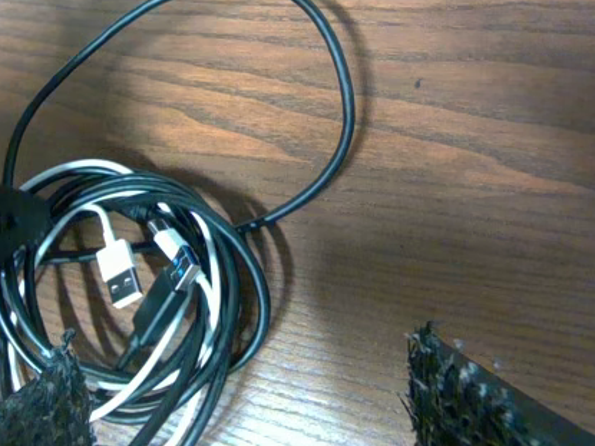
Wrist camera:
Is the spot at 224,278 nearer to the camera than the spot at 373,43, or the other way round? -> I'd say the spot at 224,278.
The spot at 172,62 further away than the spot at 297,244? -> yes
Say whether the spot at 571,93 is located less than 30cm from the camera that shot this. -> yes
